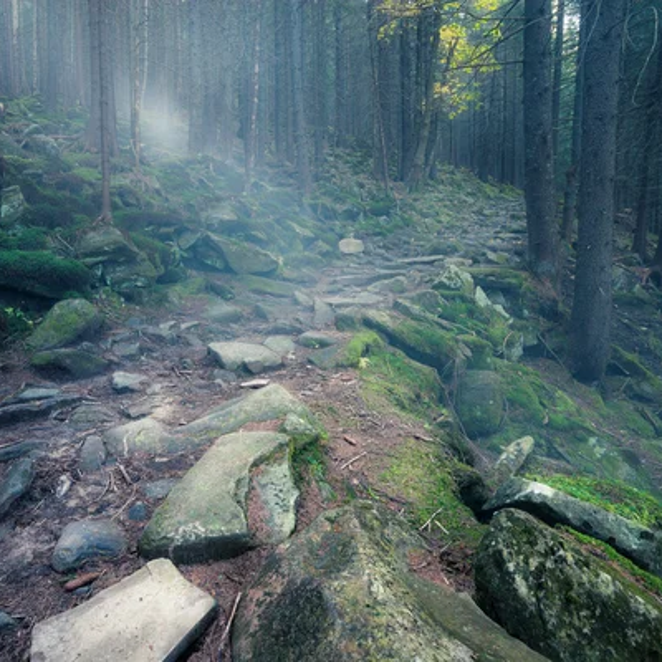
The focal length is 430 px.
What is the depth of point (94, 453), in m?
3.73
